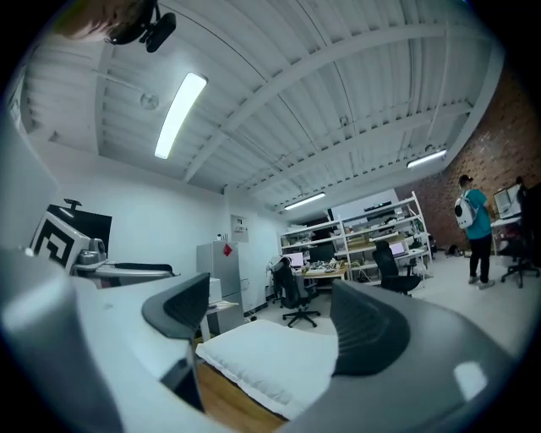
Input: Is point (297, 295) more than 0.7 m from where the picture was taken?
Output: Yes
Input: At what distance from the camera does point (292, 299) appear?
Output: 1.61 m
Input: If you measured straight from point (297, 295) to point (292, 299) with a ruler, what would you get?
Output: 0.11 m
